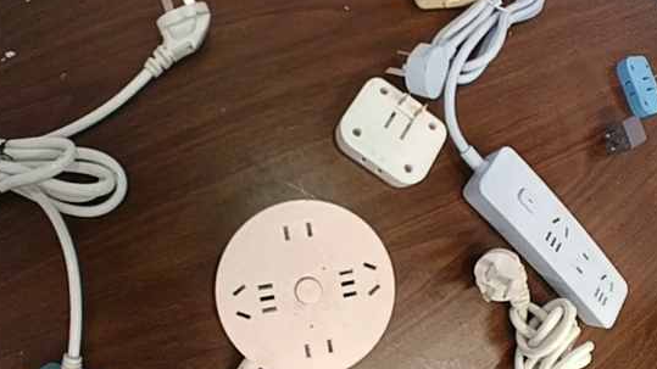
Estimate the white plug at (388, 132)'s real width, not how big it looks in the image. Report lengths in millimeters.
=> 65 millimetres
Checking: how far is the white plug at (388, 132) from my camera right now? Report lengths in millimeters.
=> 258 millimetres
